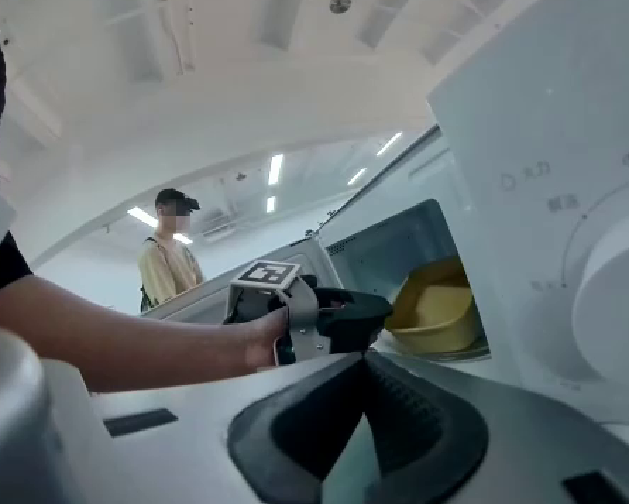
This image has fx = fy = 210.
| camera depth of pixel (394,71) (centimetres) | 257.9 |
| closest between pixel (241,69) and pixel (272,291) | pixel (272,291) |
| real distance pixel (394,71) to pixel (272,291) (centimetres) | 392.8 |
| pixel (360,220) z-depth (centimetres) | 21.2 |
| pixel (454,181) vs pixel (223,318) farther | pixel (223,318) |
